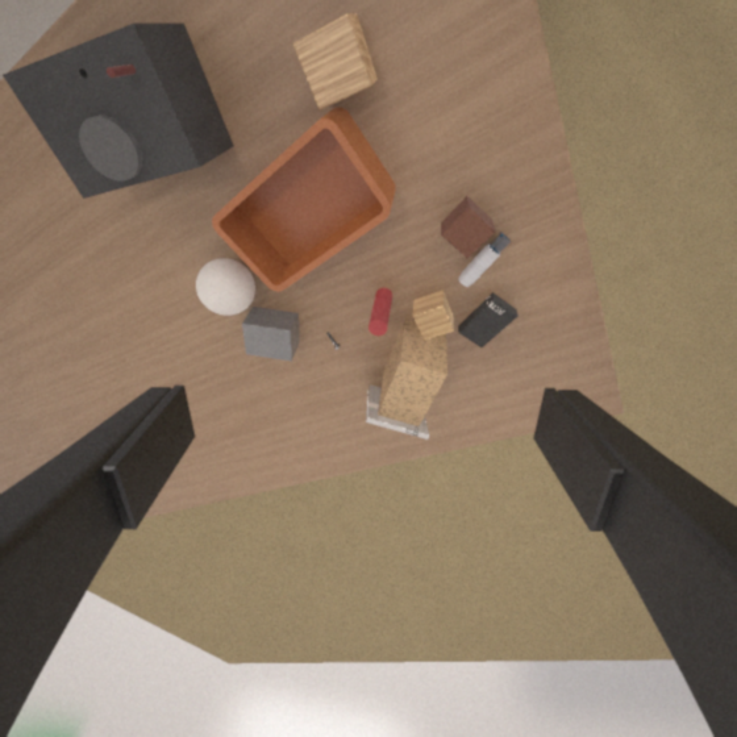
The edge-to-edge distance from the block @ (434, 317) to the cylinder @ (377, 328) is 2.3 centimetres.
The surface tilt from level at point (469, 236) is 0 deg.
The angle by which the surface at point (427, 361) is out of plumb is 1 deg.
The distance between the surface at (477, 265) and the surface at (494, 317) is 6.1 centimetres.
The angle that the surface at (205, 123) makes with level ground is 90 deg.
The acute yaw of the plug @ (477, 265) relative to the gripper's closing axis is 58 deg.
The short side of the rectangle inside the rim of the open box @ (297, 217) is 7.2 centimetres.
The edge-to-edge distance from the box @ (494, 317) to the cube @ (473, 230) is 5.9 centimetres.
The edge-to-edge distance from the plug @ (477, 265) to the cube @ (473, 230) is 1.3 centimetres.
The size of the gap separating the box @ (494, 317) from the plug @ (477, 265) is 2.5 centimetres.
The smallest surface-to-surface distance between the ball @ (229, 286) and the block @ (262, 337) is 1.2 centimetres.
